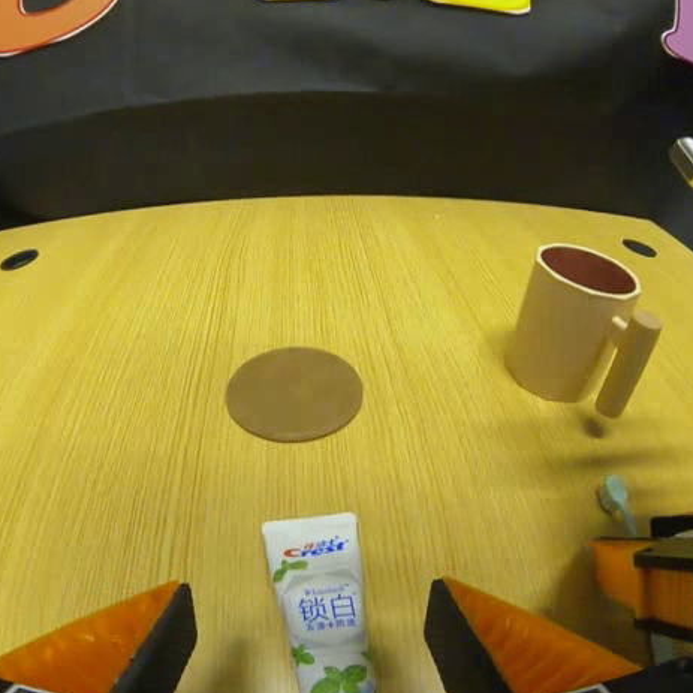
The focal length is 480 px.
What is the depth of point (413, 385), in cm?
30.8
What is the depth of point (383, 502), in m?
0.242
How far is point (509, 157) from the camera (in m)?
0.550
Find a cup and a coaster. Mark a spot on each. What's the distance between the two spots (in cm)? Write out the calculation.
Cup: at (572, 321), depth ≈ 24.8 cm
Coaster: at (292, 392), depth ≈ 30.0 cm
Difference in the image plane ≈ 17.1 cm
Depth difference = 30.0 − 24.8 = 5.2 cm
Distance = √(difference in the image plane² + depth difference²) = √(17.1² + 5.2²) = 17.9 cm
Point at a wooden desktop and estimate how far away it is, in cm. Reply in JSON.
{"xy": [41, 451], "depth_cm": 26.4}
